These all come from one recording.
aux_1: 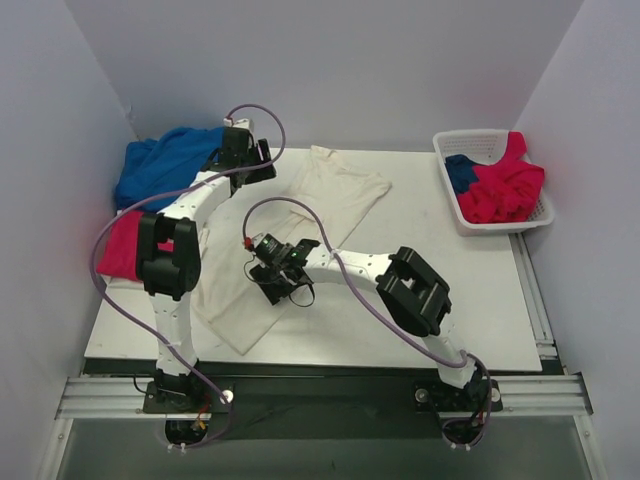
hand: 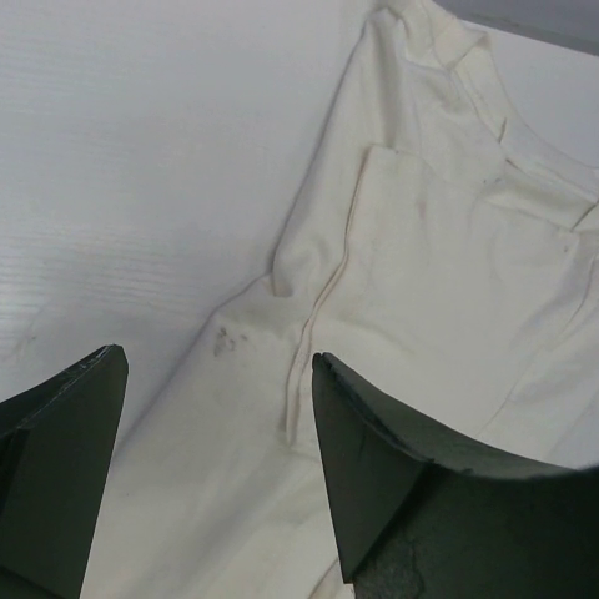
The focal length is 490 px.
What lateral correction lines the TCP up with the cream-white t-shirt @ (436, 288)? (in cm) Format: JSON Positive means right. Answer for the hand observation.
{"right_cm": 13.2}

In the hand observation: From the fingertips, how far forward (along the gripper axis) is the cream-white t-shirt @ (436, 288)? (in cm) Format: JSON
{"answer_cm": 12.5}

